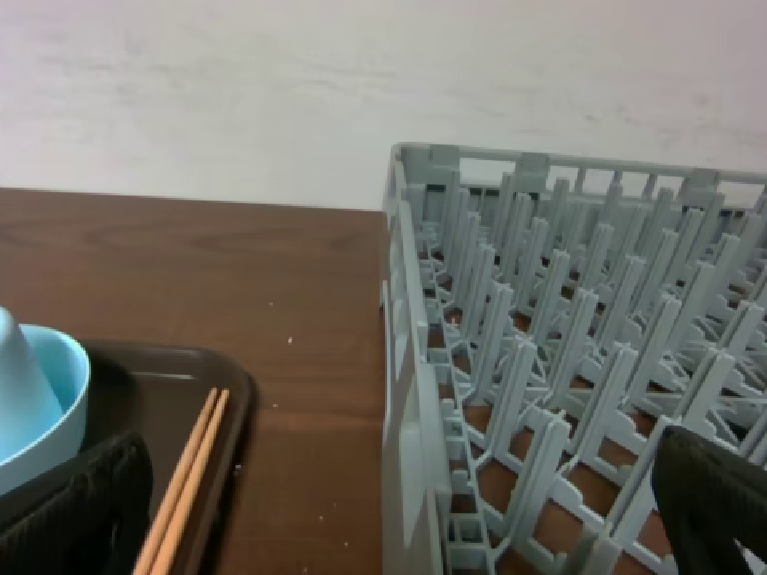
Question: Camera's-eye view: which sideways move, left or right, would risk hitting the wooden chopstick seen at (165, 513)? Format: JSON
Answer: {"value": "left"}

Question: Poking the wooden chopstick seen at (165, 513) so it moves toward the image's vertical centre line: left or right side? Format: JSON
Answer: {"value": "left"}

